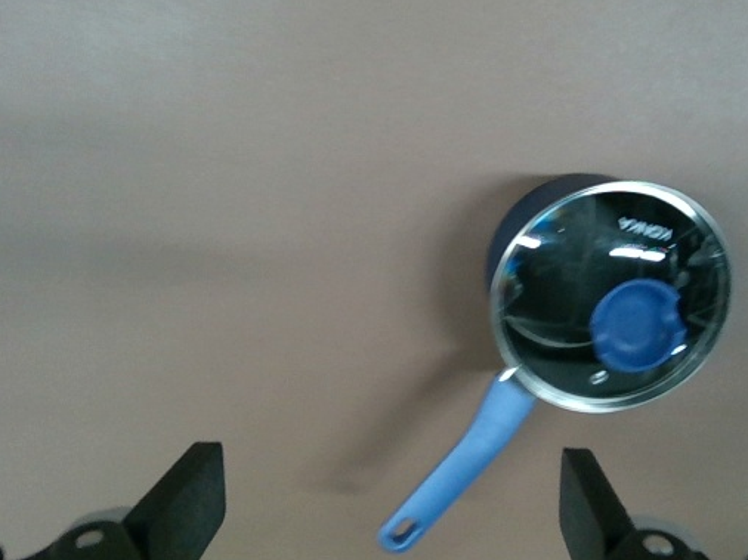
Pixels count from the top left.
finger alignment to the blue knob (m): right: 0.143, up: 0.002
tool tip to the blue handle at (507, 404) (m): 0.274
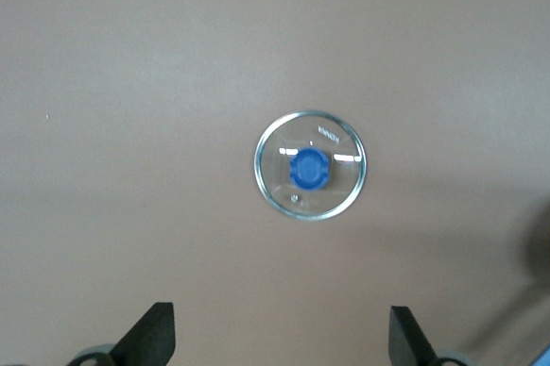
finger alignment to the blue knob (m): right: 0.015, up: 0.057
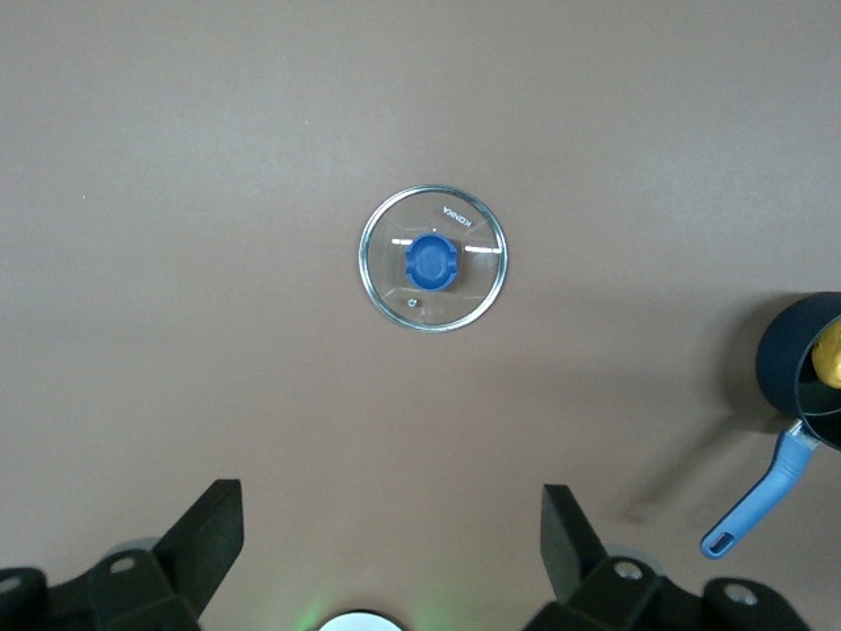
finger alignment to the blue knob (m): right: 0.015, up: 0.097
